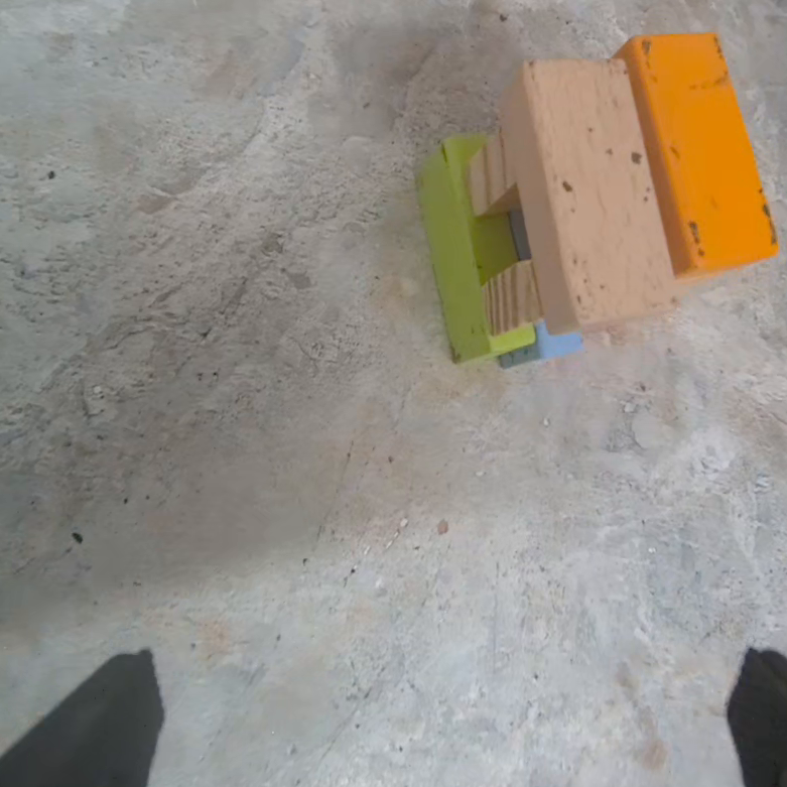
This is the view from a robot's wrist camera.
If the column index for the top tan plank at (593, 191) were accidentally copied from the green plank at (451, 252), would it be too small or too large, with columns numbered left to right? Too small.
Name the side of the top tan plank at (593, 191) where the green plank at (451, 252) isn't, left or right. Right.
